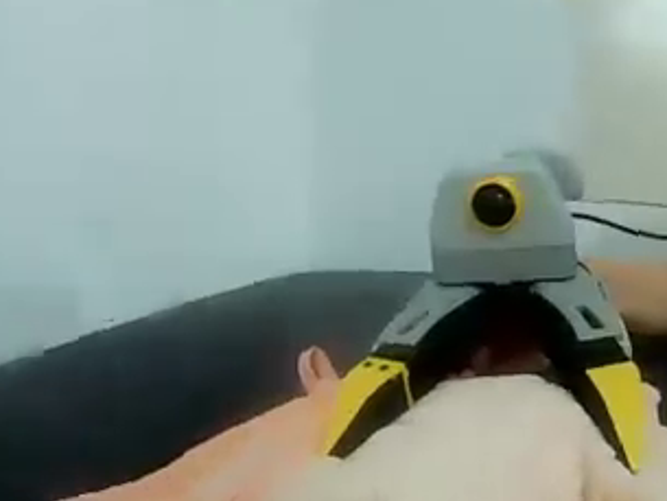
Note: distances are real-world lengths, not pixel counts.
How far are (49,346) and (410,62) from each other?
2.543 feet

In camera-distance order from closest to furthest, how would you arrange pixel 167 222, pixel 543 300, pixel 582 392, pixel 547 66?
pixel 582 392
pixel 543 300
pixel 167 222
pixel 547 66

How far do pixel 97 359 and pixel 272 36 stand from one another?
648 mm

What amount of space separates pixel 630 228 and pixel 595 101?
242mm

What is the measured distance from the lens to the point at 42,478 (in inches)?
6.94

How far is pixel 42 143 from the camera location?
1.361 ft

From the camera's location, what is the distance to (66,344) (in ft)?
1.422

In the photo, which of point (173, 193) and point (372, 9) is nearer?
point (173, 193)

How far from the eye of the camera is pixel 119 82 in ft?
1.644

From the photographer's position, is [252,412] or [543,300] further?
[252,412]

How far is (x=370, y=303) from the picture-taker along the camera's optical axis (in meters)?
0.587

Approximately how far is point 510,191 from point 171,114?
51.4 centimetres

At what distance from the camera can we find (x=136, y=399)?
0.924 feet

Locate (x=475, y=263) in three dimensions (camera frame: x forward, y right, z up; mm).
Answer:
(231, 73, -6)

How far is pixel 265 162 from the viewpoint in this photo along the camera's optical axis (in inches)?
32.06

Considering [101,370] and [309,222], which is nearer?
[101,370]

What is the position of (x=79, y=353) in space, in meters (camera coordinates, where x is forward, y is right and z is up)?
(0.399, -0.253, -0.088)

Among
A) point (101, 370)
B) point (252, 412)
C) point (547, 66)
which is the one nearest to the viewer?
point (252, 412)

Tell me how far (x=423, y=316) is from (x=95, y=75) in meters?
0.475

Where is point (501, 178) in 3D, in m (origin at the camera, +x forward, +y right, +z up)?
(0.218, 0.082, 0.038)

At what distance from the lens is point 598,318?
0.592 ft

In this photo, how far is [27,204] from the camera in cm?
40.4

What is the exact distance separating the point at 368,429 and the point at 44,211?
16.85 inches
